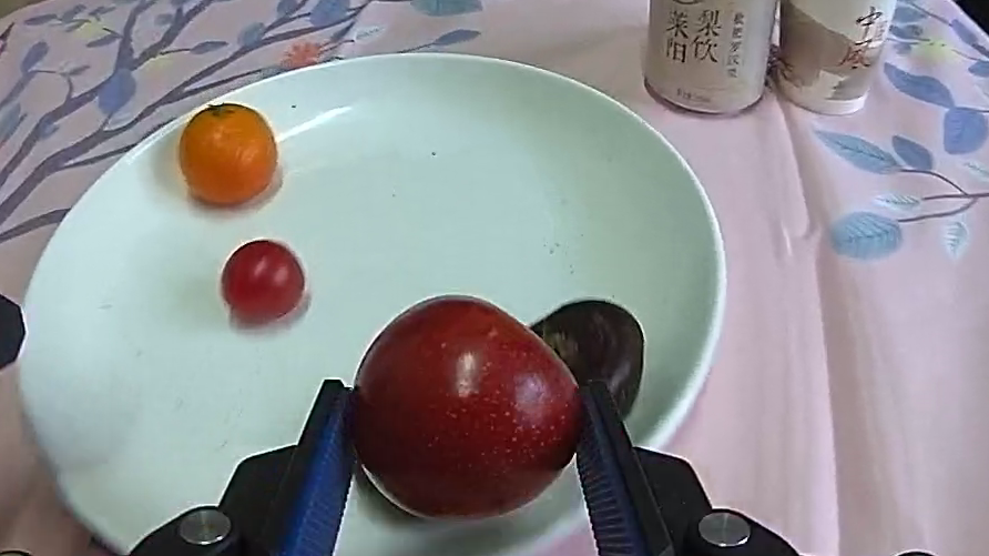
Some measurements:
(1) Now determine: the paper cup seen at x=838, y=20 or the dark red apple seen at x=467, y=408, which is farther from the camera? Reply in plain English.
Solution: I'd go with the paper cup.
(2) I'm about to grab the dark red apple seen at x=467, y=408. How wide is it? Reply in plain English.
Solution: Somewhere near 1.5 in.
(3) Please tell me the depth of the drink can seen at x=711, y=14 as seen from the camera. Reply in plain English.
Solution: It's about 11.6 in away.
